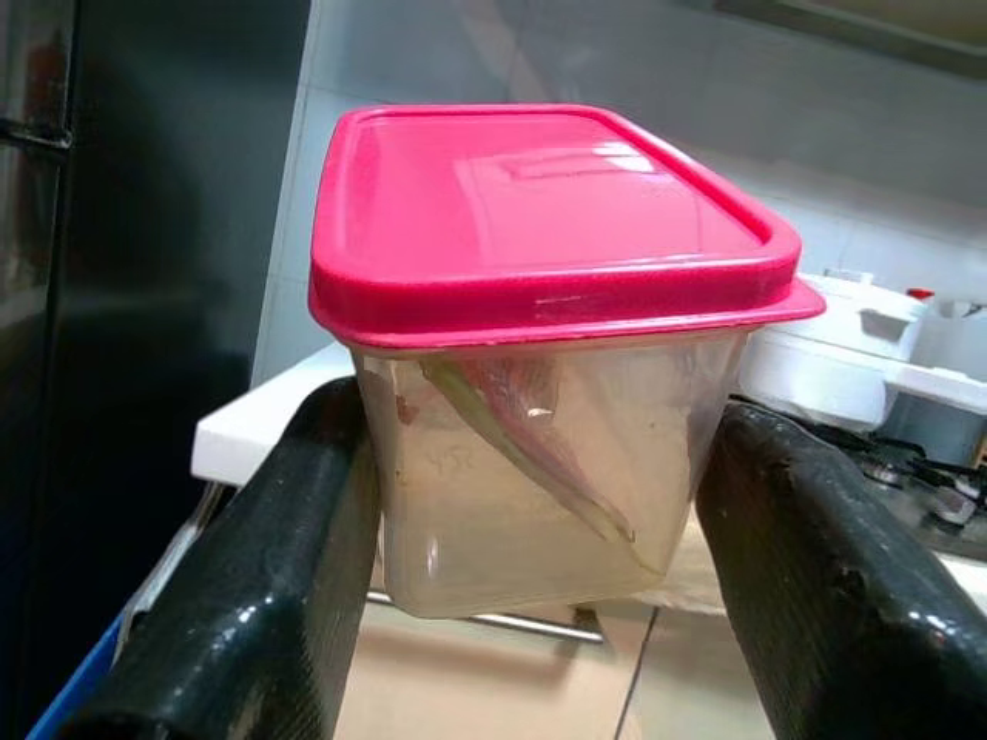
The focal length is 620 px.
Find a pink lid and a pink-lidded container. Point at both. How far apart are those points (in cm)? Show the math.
Pink lid: pixel (501, 215), depth ~ 8.4 cm
Pink-lidded container: pixel (543, 284), depth ~ 6.6 cm
Offset in the image plane ~ 1.2 cm
Depth offset = 8.4 - 6.6 = 1.8 cm
Straight-line distance = sqrt(offset in the image plane**2 + depth offset**2) = sqrt(1.2**2 + 1.8**2) = 2.2 cm
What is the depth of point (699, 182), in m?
0.100
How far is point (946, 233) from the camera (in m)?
0.935
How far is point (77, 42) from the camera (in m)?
0.395
